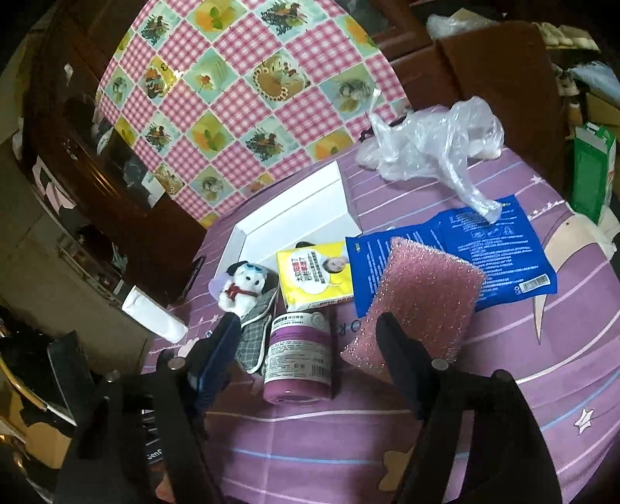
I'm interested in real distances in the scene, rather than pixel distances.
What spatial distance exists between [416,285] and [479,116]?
218mm

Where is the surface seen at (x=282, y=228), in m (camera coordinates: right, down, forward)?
(-0.047, -0.052, 0.451)

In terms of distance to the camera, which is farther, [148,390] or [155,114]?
[155,114]

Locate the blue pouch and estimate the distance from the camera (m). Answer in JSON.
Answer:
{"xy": [484, 252], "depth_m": 0.164}

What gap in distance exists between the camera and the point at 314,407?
181 mm

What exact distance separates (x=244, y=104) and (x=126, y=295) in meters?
2.333

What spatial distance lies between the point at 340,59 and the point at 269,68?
15.6 cm

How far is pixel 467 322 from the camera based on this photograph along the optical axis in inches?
5.31

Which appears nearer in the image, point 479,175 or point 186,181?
point 479,175

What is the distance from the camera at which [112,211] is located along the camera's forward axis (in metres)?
0.826

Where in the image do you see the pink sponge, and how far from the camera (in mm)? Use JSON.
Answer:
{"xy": [419, 306], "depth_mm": 149}

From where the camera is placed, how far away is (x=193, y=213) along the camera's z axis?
764 millimetres

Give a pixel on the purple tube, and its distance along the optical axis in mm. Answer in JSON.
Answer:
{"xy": [299, 357], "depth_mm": 170}

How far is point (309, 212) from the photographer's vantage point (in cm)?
42.7

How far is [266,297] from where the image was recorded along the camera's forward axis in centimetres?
28.5

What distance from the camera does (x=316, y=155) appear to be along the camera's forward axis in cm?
58.4

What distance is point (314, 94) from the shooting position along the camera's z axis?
45.3 cm

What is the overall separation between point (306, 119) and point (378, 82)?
19.5 centimetres

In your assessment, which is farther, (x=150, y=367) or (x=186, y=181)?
(x=186, y=181)

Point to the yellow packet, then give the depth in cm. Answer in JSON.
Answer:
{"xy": [316, 275], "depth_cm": 20.9}

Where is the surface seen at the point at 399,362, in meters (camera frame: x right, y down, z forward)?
(0.035, 0.041, 0.079)

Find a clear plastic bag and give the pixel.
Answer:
(434, 144)
